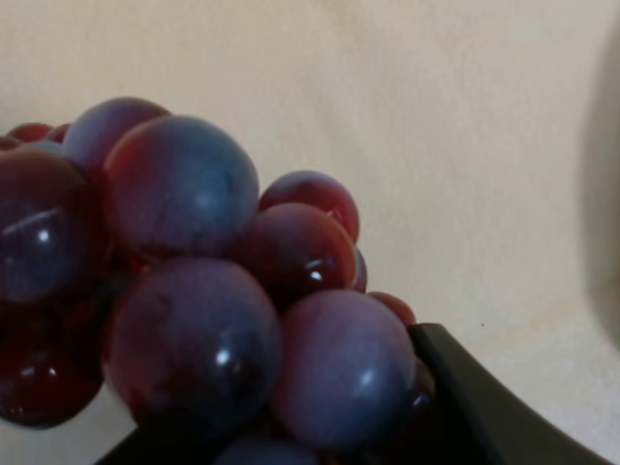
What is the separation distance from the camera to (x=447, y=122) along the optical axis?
0.702ft

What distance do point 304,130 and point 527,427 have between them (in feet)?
0.484

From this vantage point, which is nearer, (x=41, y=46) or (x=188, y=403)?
(x=188, y=403)

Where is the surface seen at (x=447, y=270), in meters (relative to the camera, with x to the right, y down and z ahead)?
(0.050, 0.014, 0.220)

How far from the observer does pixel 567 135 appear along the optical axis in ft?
0.718

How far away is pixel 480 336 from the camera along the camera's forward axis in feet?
0.734

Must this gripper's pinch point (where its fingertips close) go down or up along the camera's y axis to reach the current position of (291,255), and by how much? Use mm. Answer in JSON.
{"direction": "up", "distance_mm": 25}

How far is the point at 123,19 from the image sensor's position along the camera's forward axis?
20.0cm

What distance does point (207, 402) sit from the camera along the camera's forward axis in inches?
3.00

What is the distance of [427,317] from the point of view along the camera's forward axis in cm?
22.1

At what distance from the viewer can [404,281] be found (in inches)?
8.61

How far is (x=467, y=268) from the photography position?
0.220 meters

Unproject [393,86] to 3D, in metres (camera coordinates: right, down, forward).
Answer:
(0.029, -0.053, 0.211)

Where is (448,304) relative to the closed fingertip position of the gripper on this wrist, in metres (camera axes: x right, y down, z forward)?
(0.047, -0.002, 0.101)

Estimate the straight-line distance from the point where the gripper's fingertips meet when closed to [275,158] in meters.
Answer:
0.106

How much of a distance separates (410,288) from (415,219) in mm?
26

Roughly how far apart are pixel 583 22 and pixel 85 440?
0.234 meters

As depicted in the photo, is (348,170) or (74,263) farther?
(348,170)

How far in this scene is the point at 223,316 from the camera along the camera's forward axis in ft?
0.253

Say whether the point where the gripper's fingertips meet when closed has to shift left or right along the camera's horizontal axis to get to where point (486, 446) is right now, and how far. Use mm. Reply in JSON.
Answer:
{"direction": "right", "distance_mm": 19}

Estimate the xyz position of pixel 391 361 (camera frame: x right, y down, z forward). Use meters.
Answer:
(0.011, 0.018, 0.083)

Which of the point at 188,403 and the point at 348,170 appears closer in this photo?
the point at 188,403

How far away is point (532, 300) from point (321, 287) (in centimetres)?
15.5

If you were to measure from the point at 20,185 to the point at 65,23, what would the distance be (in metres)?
0.138

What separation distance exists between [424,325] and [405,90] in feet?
0.388
